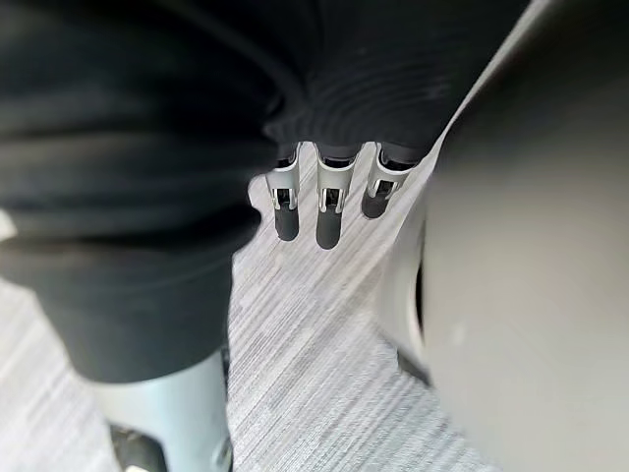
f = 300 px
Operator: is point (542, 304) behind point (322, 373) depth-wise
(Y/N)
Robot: N
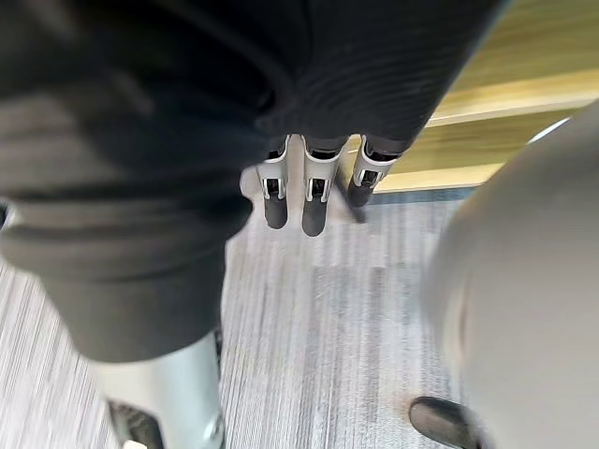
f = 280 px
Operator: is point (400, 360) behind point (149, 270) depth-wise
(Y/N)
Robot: Y
